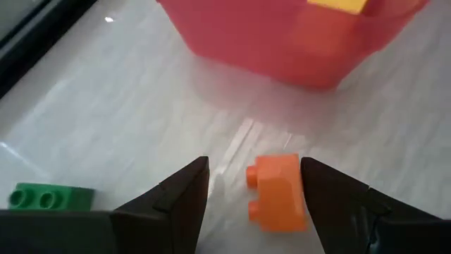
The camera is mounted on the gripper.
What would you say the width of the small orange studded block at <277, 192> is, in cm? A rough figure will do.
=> 2 cm.
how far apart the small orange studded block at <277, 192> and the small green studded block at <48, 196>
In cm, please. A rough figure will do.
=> 11 cm.
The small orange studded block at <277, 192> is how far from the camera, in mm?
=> 96 mm.
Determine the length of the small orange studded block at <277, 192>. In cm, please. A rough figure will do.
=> 3 cm.
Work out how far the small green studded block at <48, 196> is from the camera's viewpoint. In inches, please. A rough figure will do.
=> 5 in.
